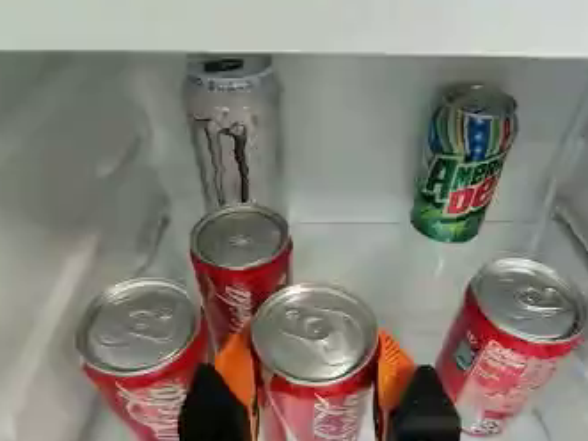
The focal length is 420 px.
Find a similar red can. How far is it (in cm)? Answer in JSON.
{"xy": [519, 320], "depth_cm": 20.1}
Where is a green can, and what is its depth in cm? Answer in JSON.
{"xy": [471, 130], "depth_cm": 31.0}
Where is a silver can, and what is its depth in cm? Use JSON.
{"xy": [231, 89], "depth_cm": 25.4}
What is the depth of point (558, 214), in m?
0.41
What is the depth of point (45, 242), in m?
0.22
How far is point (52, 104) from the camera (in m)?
0.22
